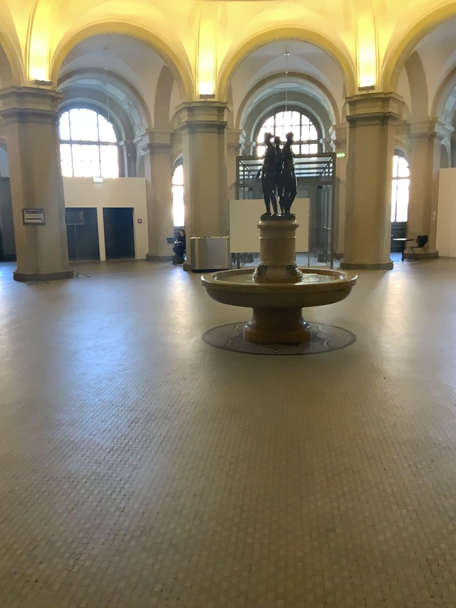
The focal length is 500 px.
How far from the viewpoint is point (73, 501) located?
276 centimetres

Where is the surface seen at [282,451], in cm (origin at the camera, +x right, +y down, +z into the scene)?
(37, 101, 332)

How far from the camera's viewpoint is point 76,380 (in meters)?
4.80

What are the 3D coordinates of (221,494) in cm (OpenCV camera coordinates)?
(-3, 109, 281)

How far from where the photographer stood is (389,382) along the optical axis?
4.64 metres

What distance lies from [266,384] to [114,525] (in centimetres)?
231

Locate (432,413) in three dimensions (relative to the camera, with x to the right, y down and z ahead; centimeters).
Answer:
(161, 91, 395)

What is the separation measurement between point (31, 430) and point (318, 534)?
228 centimetres

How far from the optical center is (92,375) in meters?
4.94

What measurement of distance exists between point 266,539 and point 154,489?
759 mm

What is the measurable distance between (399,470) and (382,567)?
0.93 m

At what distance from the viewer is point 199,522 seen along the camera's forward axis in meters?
2.54

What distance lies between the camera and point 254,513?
8.58 feet

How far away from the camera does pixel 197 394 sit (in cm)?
440

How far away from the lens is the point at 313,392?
4.43 m

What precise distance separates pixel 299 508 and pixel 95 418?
1896 mm

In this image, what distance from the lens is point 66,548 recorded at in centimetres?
236
